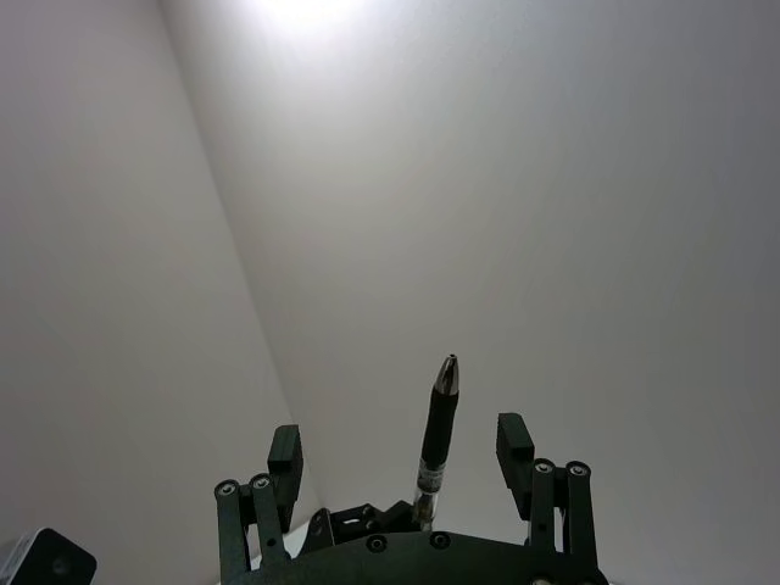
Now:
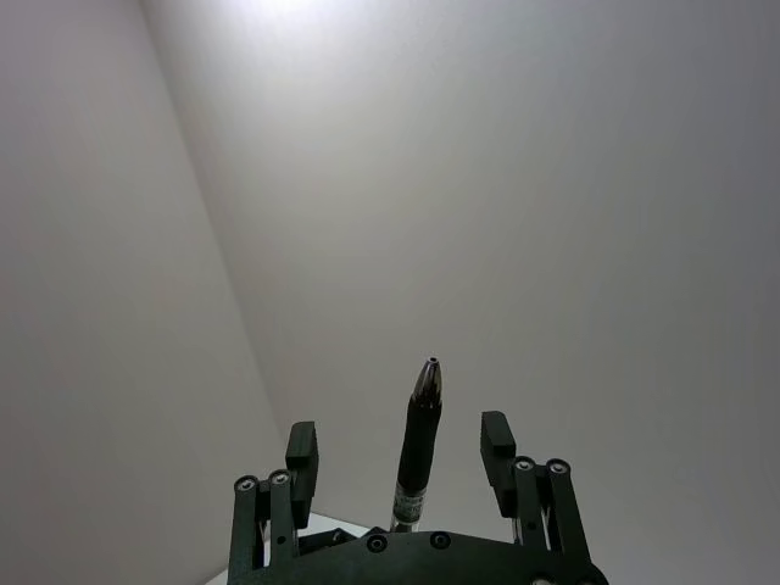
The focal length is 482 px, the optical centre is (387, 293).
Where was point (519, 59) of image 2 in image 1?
[524, 82]
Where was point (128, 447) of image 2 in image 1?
[153, 446]
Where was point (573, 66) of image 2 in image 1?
[573, 90]
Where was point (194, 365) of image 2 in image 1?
[214, 367]
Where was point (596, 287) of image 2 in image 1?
[597, 293]
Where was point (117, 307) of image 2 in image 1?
[144, 313]
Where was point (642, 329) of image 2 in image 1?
[640, 333]
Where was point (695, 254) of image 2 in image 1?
[687, 263]
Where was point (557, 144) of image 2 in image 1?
[559, 161]
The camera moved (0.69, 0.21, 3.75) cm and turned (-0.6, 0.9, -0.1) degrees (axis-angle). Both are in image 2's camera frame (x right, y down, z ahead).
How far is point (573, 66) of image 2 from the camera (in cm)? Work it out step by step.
Match in image 1: (573, 90)
Lens distortion: small
Without the rotation = (573, 90) rotated by (0.6, -0.9, 0.1) degrees = (566, 86)
Disparity in y = 86 - 66 = 20 px
Pixels from centre = 86 - 293 = -207 px
Depth = (focal length × move down - pixels from centre × move ahead) / disparity = (482 × 0.21 - (-207) × 3.75) / 20 = (101.22 - (-776.25)) / 20 = 877.47 / 20 = 43.9 cm
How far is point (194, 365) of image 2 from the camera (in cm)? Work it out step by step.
Match in image 1: (214, 367)
Lens distortion: small
Without the rotation = (214, 367) rotated by (0.6, -0.9, 0.1) degrees = (206, 362)
Disparity in x = 206 - 194 = 12 px
Pixels from centre = 206 - 387 = -181 px
Depth = (focal length × move right - pixels from centre × move ahead) / disparity = (482 × 0.69 - (-181) × 3.75) / 12 = (332.58 - (-678.75)) / 12 = 1011.33 / 12 = 84.3 cm
